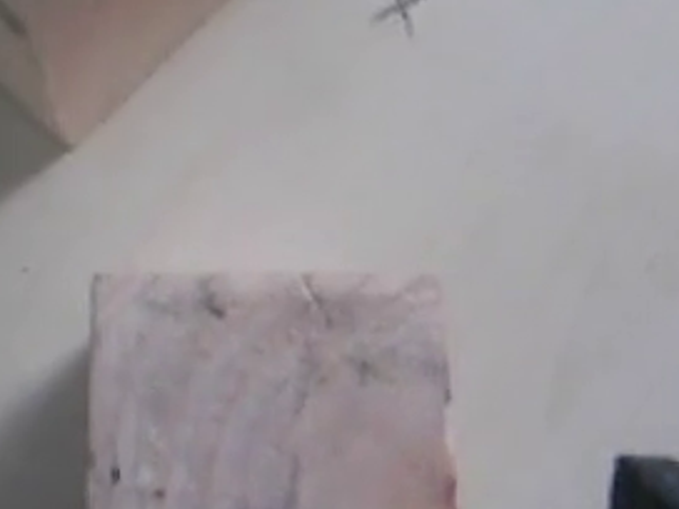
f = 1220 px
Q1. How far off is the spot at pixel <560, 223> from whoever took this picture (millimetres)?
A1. 180 millimetres.

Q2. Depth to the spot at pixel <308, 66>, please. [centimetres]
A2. 18.0 centimetres.

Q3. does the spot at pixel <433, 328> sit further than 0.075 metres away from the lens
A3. Yes.

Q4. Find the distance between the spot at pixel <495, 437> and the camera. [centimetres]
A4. 17.3 centimetres.

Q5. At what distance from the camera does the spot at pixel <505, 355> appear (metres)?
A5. 0.175 metres.

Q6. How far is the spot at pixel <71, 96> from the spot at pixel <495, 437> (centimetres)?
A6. 7.4 centimetres.

